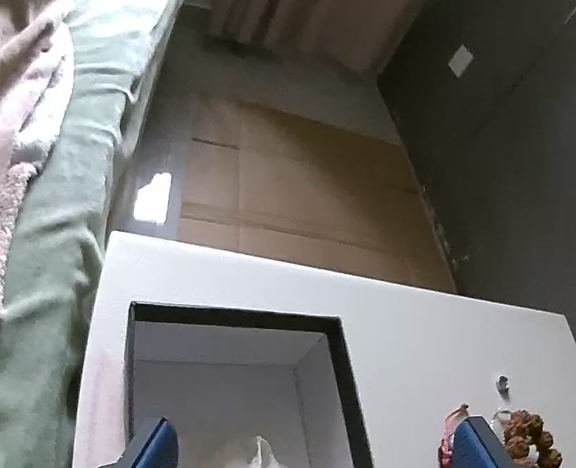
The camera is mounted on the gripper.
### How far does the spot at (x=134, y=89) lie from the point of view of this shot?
44.9 cm

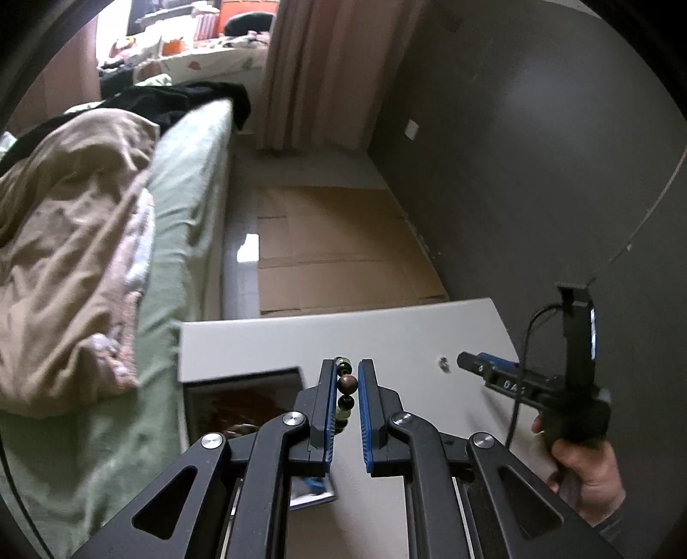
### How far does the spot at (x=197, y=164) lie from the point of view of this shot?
46.1 cm

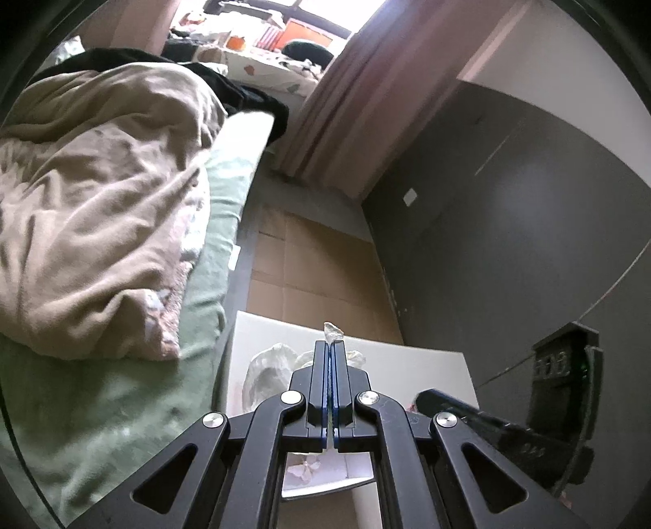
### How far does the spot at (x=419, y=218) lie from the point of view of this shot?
117.9 cm

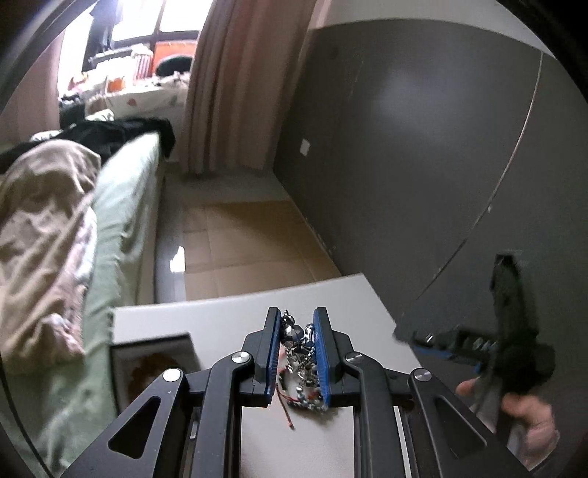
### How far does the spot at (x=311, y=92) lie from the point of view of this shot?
107.8 cm

